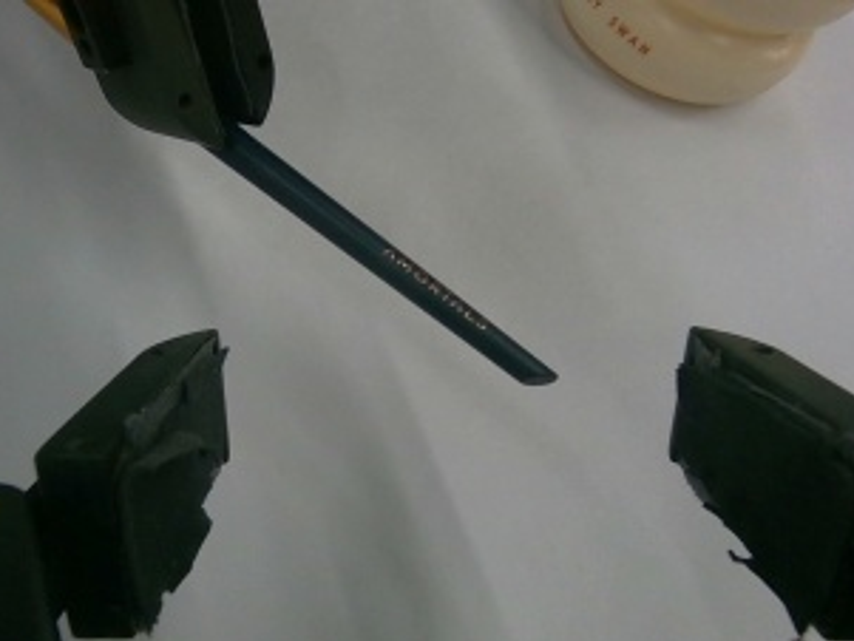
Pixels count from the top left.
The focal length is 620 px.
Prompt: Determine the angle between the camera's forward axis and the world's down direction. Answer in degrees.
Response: 30°

